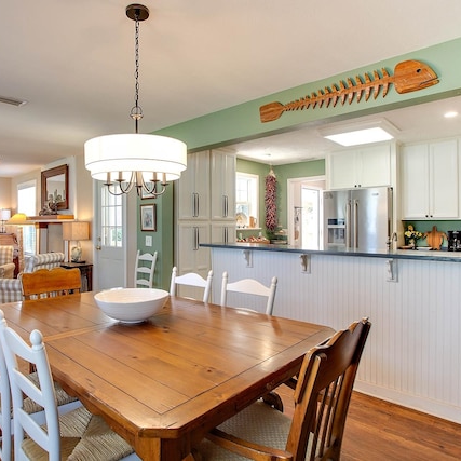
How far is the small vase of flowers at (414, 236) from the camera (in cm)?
515.6
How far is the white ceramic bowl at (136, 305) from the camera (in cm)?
186.0
